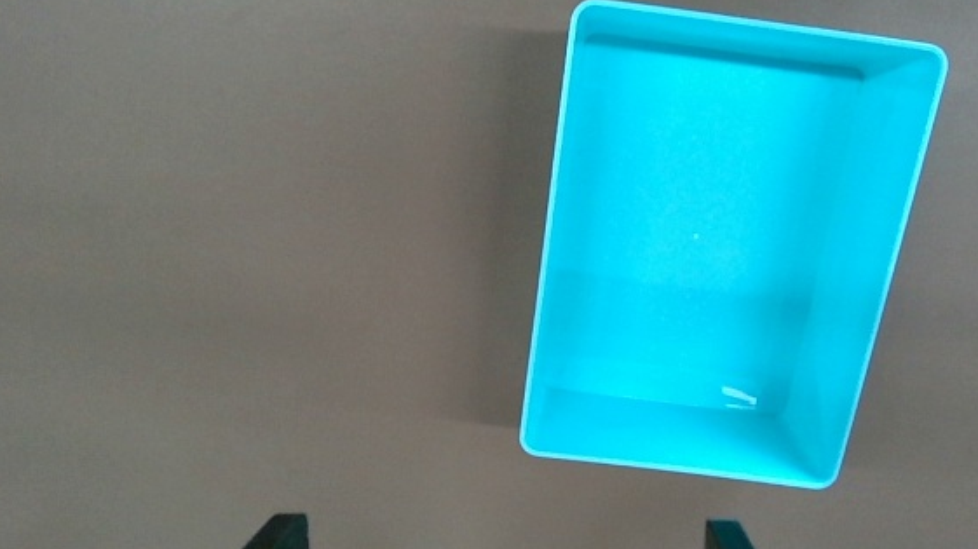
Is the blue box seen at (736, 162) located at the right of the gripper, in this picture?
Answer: yes
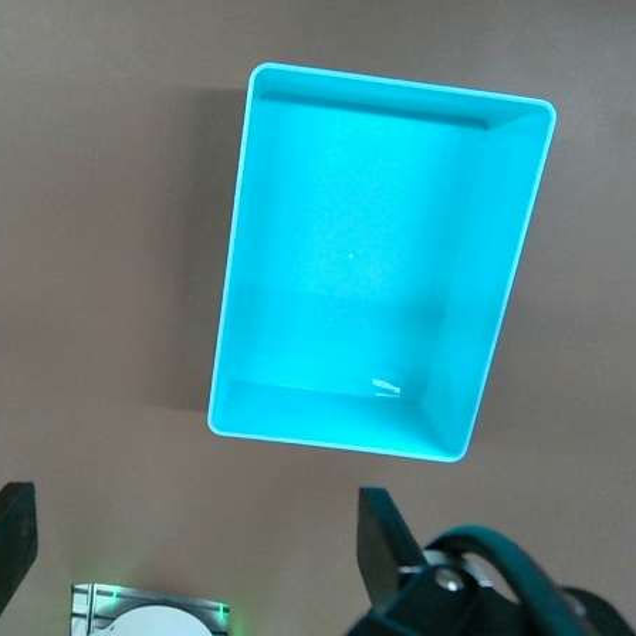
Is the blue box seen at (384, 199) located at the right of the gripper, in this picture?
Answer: yes
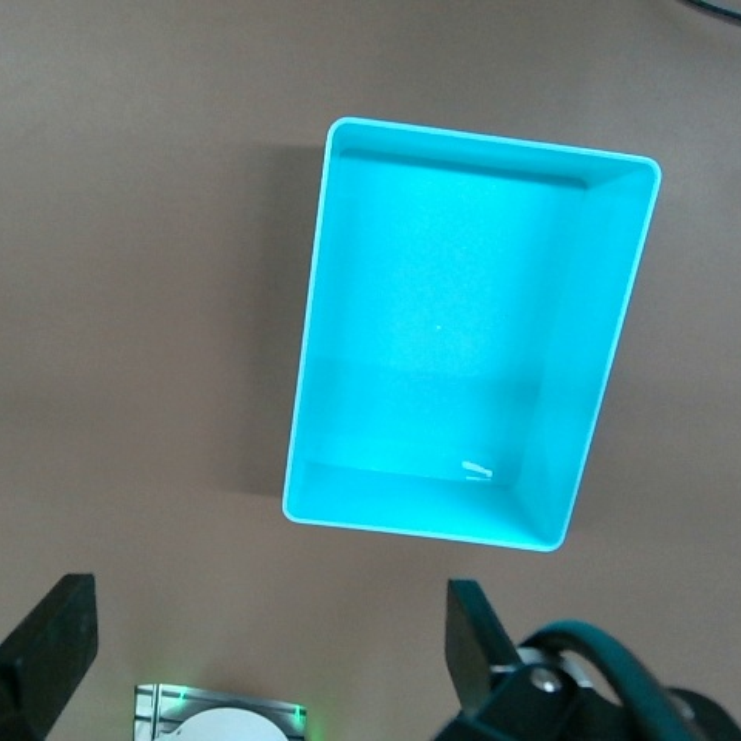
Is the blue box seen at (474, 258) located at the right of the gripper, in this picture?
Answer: yes
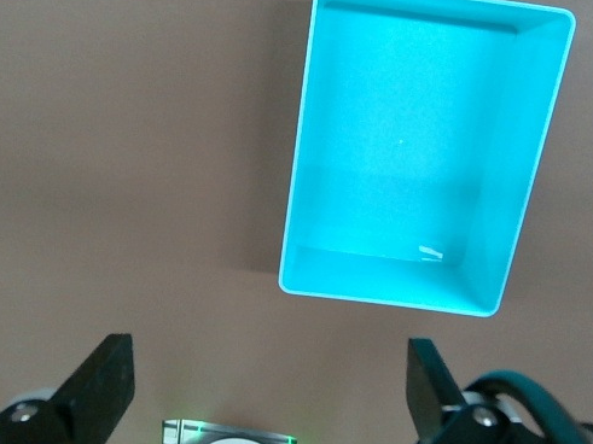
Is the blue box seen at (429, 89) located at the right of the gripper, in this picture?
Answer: yes
